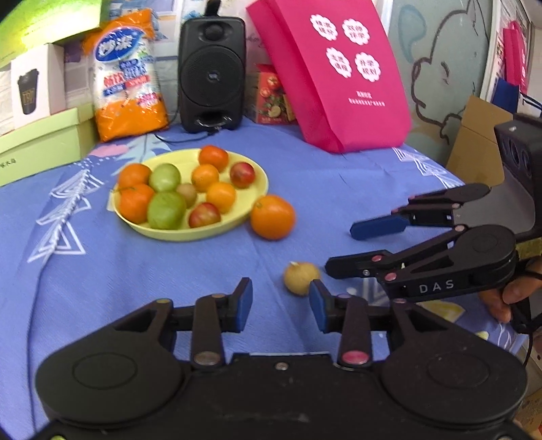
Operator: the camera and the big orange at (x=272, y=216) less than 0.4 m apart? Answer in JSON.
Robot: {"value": true}
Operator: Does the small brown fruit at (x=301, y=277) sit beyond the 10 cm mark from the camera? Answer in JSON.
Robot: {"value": true}
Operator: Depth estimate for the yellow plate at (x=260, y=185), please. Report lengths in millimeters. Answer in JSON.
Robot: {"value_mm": 287}
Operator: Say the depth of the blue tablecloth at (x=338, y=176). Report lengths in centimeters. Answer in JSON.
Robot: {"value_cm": 35.4}
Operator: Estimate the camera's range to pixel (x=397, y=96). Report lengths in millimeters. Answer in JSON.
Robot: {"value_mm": 487}
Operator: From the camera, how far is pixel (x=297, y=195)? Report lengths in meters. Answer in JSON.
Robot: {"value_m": 0.297}
